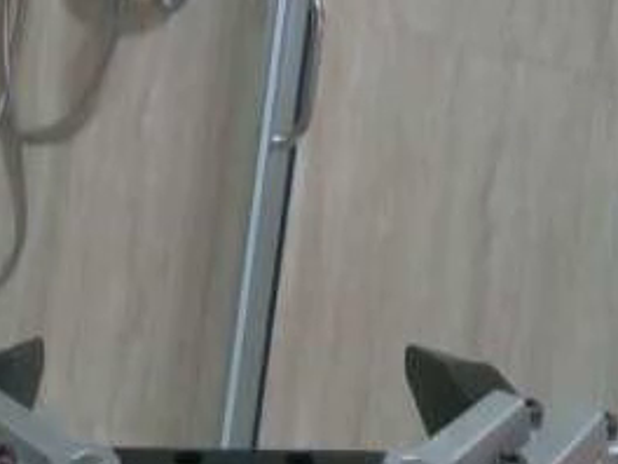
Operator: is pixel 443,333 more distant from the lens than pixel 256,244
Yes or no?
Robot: Yes.
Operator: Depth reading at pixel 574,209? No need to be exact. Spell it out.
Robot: Four feet.
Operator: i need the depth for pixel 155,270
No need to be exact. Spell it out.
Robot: Four feet.
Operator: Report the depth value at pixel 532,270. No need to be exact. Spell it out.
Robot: Four feet.
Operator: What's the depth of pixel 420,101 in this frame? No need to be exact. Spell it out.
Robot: Four feet.
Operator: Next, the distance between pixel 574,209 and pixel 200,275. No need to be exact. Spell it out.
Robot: Two feet.
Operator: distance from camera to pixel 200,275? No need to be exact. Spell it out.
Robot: Four feet.
